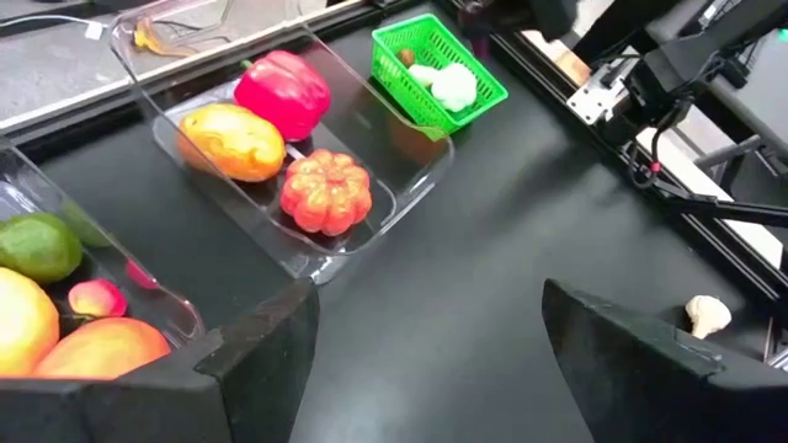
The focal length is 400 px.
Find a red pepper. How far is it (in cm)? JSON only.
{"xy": [283, 91], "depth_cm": 36.5}
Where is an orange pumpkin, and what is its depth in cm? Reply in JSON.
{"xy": [325, 191], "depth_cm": 34.2}
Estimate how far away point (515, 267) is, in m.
0.459
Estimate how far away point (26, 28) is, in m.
1.289
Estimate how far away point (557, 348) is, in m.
0.098
